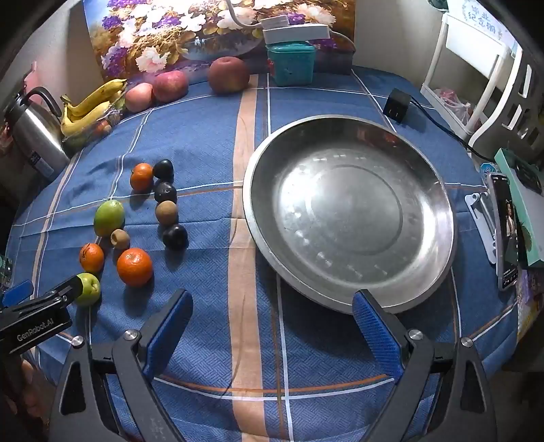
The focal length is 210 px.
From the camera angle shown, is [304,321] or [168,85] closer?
[304,321]

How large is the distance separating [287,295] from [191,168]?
0.634 feet

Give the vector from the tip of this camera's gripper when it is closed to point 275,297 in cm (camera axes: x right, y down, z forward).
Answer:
(0.3, 2.0, 5.2)

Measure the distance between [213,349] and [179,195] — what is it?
176 millimetres

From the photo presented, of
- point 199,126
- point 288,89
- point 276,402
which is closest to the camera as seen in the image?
point 276,402

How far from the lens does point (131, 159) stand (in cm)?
26.3

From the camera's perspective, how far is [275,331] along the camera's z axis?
0.168 meters

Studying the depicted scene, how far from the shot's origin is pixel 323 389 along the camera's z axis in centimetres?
14.1

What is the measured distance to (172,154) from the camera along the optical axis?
25.8cm

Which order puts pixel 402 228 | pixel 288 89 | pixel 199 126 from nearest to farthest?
pixel 402 228
pixel 199 126
pixel 288 89

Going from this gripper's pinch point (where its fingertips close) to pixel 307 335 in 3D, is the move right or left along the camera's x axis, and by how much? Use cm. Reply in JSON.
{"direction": "right", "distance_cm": 3.1}

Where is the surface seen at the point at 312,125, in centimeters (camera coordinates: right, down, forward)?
(5.1, -13.5, 23.1)

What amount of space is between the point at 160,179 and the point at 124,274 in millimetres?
134

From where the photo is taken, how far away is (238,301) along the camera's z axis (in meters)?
0.181

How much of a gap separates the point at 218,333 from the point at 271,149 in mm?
194

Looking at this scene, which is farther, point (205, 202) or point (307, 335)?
point (205, 202)

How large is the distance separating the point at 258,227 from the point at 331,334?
0.114 meters

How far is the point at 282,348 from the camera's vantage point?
0.530ft

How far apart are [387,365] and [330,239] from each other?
0.147 metres

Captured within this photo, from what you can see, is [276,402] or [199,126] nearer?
[276,402]

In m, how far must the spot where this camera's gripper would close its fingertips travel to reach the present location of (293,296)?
0.058

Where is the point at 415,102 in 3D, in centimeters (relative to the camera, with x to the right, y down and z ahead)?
(30.6, -27.8, 29.5)

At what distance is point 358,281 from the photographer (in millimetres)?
182

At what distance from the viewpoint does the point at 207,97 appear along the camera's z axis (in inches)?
12.58

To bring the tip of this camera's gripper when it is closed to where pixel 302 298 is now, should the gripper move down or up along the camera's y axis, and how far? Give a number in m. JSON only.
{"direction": "down", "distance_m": 0.021}

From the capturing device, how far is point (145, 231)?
0.710 feet

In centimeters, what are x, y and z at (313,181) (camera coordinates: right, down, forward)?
(4.8, -6.0, 23.0)
